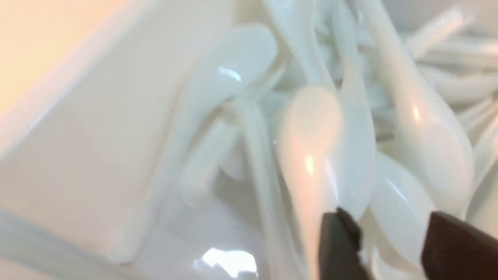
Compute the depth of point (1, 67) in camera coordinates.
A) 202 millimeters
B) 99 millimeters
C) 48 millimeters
A)
